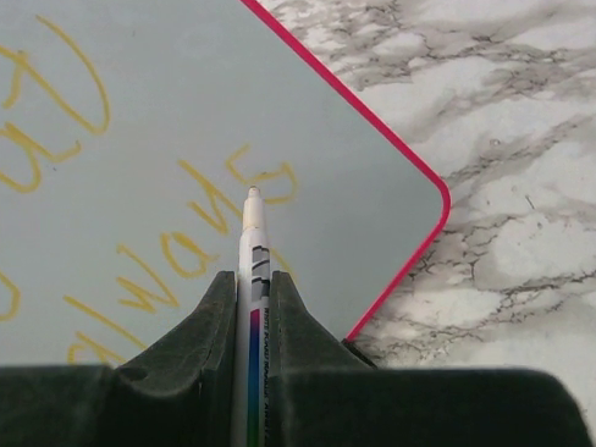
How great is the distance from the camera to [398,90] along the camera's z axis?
40.3cm

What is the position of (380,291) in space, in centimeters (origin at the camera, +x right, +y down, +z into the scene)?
(5.5, 4.5, 32.5)

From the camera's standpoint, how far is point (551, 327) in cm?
29.9

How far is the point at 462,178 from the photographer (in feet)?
1.161

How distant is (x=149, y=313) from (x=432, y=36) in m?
0.317

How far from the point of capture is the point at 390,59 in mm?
417

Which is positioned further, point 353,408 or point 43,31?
point 43,31

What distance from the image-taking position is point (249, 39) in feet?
0.820

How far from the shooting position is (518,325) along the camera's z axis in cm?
30.7

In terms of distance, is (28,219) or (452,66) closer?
(28,219)

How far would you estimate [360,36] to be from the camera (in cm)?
44.0

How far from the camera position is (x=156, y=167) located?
0.842ft

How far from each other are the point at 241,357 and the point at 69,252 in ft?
0.617

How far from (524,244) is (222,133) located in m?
0.209

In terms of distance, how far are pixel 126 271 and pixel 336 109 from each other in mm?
152

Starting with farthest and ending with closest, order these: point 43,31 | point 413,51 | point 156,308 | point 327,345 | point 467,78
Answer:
point 413,51 → point 467,78 → point 156,308 → point 43,31 → point 327,345

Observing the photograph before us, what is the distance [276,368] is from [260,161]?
20.5 centimetres

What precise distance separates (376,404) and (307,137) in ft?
0.821

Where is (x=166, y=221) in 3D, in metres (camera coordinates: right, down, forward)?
(-0.074, -0.001, 0.268)

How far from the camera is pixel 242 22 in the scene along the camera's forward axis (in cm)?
24.6

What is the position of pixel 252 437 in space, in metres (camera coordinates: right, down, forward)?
(-0.009, 0.042, 0.094)

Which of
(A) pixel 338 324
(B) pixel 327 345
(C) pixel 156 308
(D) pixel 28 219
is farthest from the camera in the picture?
(A) pixel 338 324
